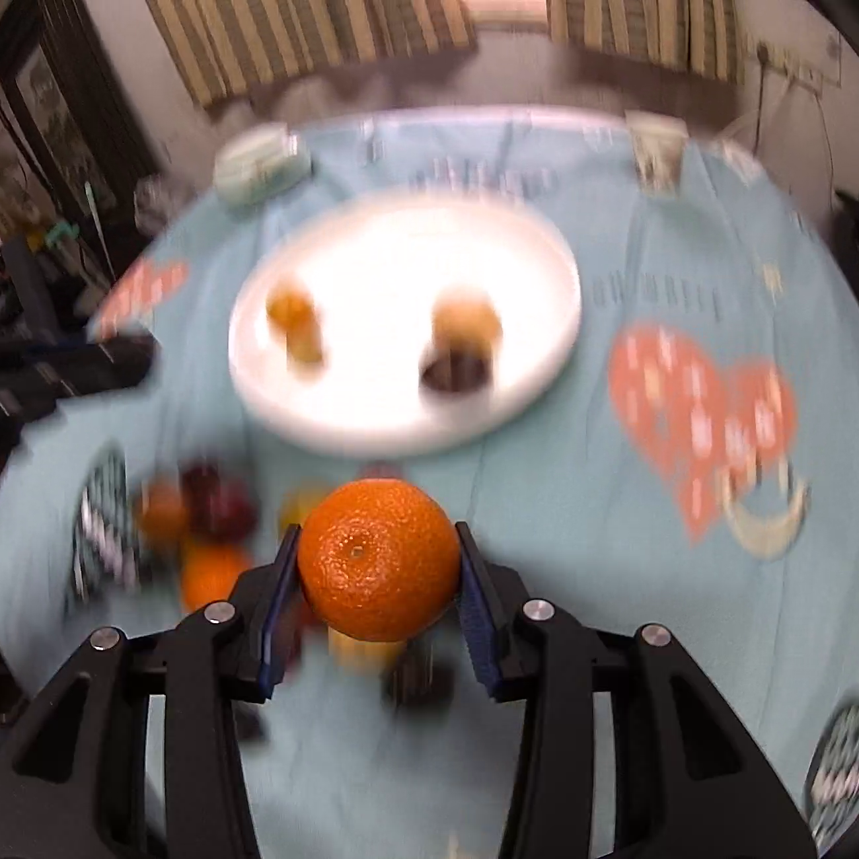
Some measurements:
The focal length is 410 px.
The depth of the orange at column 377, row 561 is 9.1 centimeters.
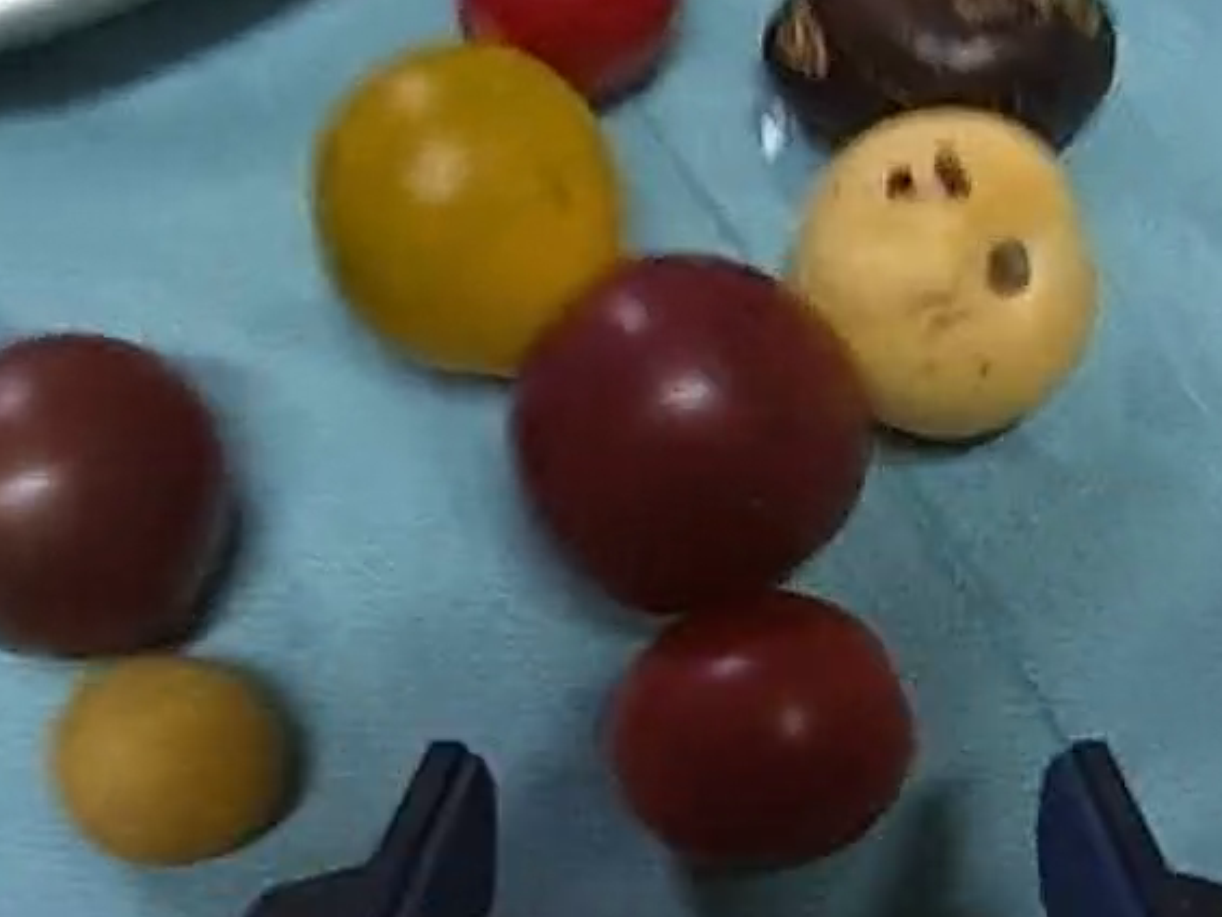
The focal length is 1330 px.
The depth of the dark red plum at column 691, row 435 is 13.3 centimeters.
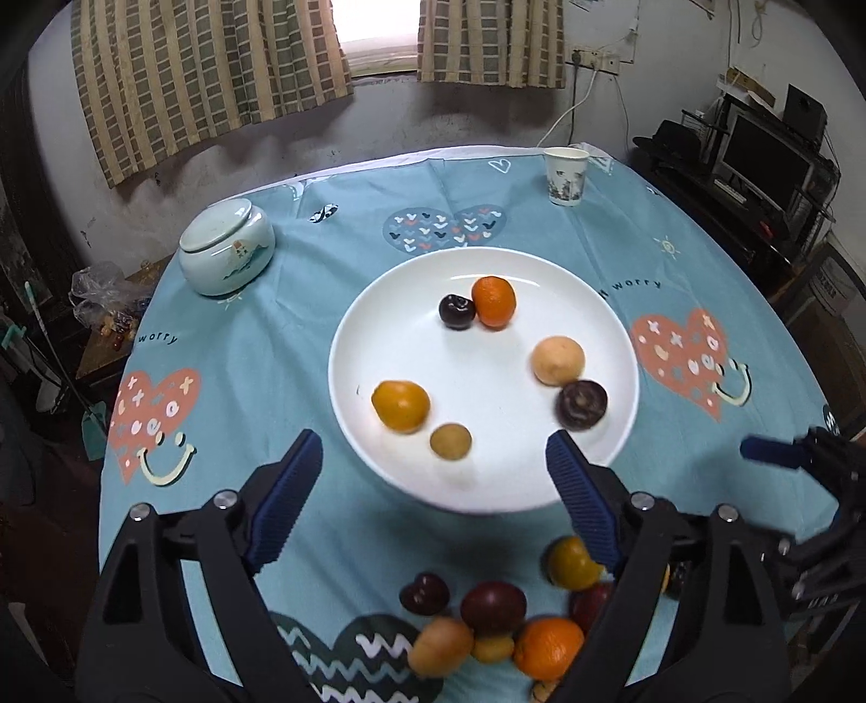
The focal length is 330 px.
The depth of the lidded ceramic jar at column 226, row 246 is 31.7 centimeters.
